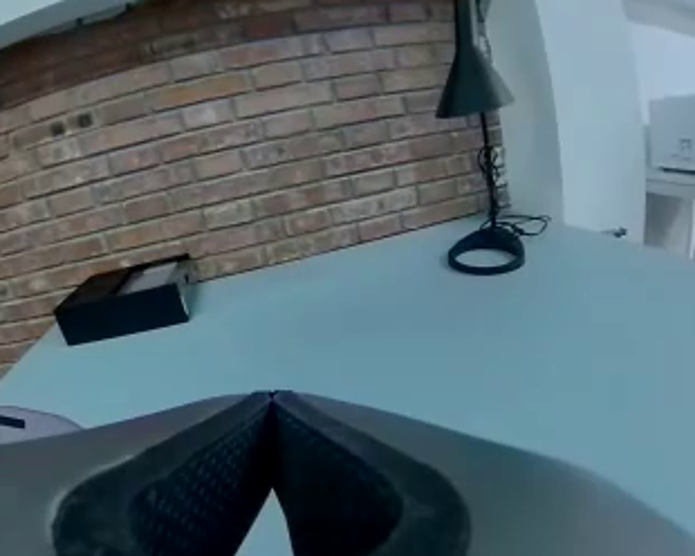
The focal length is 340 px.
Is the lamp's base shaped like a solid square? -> No, it's a round ring.
Which one is deeper in the image, the surface at (x=5, y=397) or the surface at (x=411, y=229)? -> surface at (x=411, y=229)
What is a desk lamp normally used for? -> Lighting up a work area.
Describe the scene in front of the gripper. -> A pale table or counter stands against a brick wall. A dark box sits on the left, and a dark desk lamp with a cable stands towards the right. The closed gripper fingers fill the bottom of the view, and a white area with some equipment is visible at the far right.
The surface at (x=178, y=175) vs the black box located at (x=126, y=303): is the first one nearer the camera? Yes or no? -> No.
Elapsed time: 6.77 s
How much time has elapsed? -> The elapsed time is 6.77 seconds.
